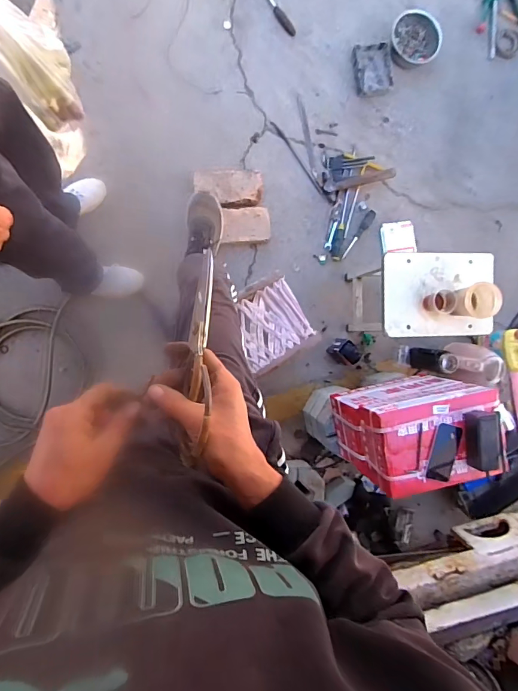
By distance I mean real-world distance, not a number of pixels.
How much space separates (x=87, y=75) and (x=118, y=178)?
314 mm

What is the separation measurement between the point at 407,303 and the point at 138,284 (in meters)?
0.797

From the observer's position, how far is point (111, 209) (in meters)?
1.413

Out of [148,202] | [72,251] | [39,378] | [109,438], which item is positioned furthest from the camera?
[148,202]

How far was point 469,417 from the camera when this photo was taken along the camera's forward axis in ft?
3.152

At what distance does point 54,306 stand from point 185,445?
1.097 m

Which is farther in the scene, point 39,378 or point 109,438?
point 39,378

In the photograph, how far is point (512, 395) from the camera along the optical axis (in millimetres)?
1571

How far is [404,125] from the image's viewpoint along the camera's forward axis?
1.492 metres

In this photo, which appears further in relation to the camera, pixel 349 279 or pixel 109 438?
pixel 349 279

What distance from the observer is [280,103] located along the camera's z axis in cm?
141.1

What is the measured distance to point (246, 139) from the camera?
55.28 inches

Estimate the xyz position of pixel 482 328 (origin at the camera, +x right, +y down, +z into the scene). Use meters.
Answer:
(0.617, -0.047, 1.159)

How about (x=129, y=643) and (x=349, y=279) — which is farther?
(x=349, y=279)

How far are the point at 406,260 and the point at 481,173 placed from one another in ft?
2.304

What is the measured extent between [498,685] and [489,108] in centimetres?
170.4

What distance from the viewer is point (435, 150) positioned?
1513 millimetres

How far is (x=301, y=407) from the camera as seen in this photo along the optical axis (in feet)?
4.764

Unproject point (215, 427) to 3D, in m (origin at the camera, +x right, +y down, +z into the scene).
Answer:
(-0.041, 0.077, 0.393)

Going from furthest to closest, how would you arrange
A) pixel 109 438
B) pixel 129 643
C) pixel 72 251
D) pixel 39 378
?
pixel 39 378 > pixel 72 251 > pixel 109 438 > pixel 129 643

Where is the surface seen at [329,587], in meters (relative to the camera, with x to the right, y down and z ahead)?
(0.065, 0.225, 0.391)

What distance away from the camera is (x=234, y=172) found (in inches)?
52.29

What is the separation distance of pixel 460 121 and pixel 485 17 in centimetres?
36.7
